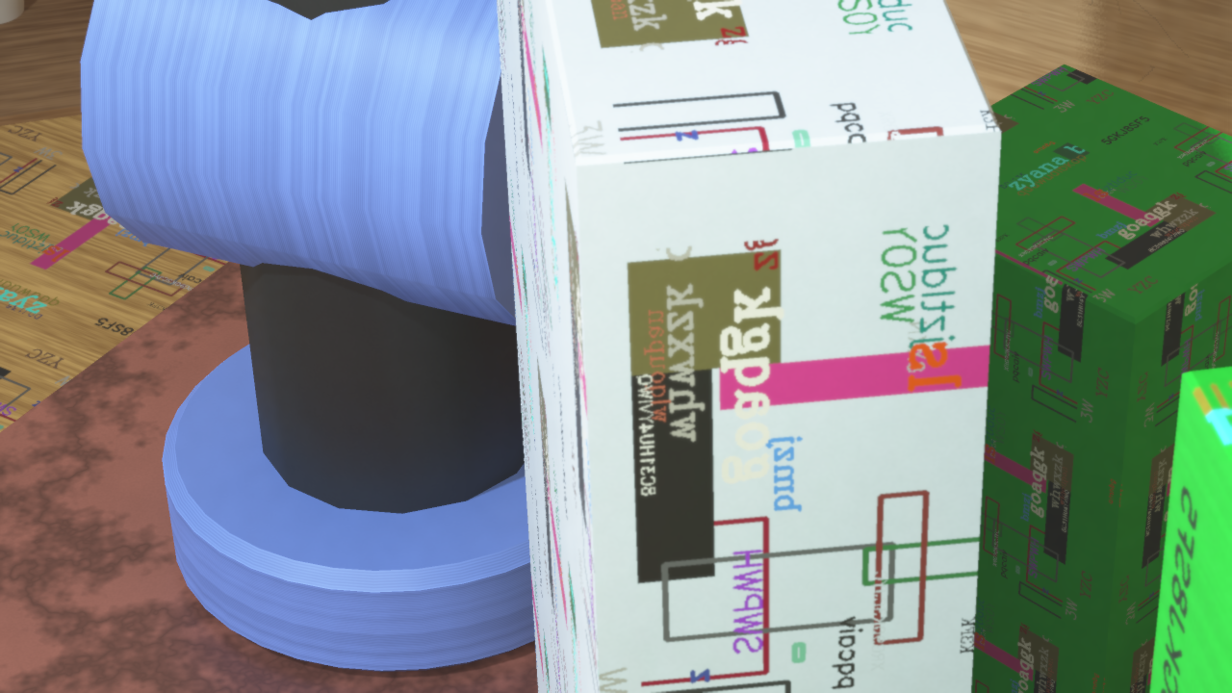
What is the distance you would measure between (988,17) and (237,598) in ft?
1.284

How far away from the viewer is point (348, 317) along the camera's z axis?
0.741 m

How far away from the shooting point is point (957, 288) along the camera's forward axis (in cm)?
42.1

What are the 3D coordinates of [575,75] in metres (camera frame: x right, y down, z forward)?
(-0.006, -0.039, 0.421)

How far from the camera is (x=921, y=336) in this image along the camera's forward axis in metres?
0.425

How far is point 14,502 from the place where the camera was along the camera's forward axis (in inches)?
33.16

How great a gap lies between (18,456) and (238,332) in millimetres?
85

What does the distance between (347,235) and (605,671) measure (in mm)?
274

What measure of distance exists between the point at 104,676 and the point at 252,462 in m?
0.070

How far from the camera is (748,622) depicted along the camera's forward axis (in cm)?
45.3

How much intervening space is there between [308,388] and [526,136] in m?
0.230

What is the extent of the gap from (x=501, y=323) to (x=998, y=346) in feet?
0.671

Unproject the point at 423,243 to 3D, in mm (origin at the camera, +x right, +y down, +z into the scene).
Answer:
(-47, -25, 701)

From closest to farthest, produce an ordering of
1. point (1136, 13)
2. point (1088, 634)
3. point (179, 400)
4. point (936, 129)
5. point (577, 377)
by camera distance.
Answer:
point (936, 129) < point (577, 377) < point (1088, 634) < point (179, 400) < point (1136, 13)

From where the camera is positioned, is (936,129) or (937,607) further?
(937,607)

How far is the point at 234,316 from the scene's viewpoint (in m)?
0.918

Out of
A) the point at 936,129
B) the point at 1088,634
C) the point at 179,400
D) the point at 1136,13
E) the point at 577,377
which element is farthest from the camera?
the point at 1136,13

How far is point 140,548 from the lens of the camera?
82.3cm

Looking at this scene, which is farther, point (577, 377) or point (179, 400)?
point (179, 400)

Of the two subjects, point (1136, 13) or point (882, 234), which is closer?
point (882, 234)

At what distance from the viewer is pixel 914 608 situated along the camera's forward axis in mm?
455

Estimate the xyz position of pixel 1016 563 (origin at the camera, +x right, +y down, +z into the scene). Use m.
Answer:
(0.084, 0.046, 0.610)

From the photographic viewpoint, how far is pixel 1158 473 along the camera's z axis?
585 millimetres
